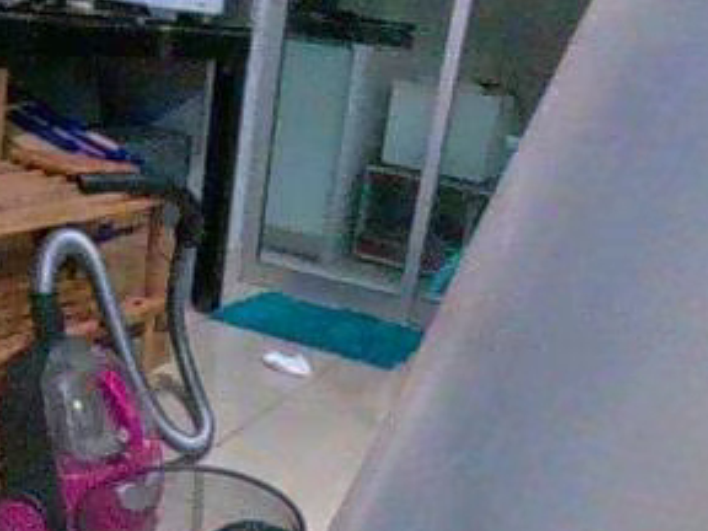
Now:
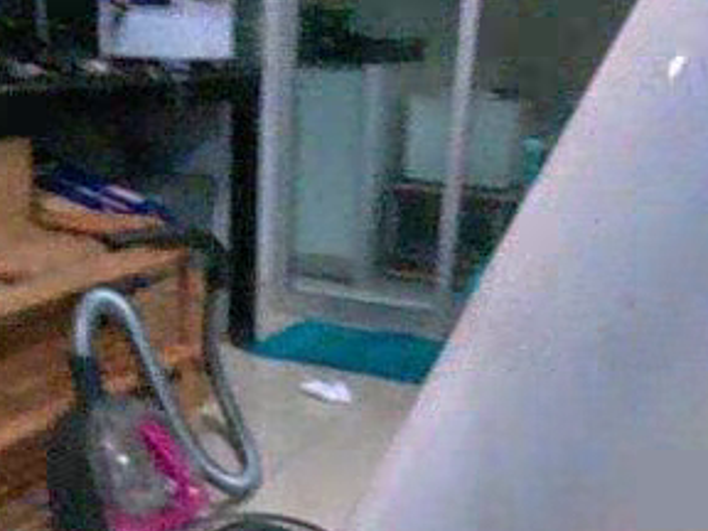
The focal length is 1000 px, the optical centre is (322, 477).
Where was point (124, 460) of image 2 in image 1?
[78, 406]
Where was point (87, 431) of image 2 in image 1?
[43, 373]
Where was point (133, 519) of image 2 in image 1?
[83, 466]
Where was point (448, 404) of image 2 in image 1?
moved
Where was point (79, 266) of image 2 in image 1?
[50, 204]
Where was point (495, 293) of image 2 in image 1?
moved
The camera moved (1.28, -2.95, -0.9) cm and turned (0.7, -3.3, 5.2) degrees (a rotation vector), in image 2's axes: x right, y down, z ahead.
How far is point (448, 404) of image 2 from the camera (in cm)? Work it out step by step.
Match in image 1: it moved, so can't triangulate
Depth ≈ 6.1 cm
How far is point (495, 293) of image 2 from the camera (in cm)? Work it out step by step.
Match in image 1: it moved, so can't triangulate
Depth ≈ 6.0 cm
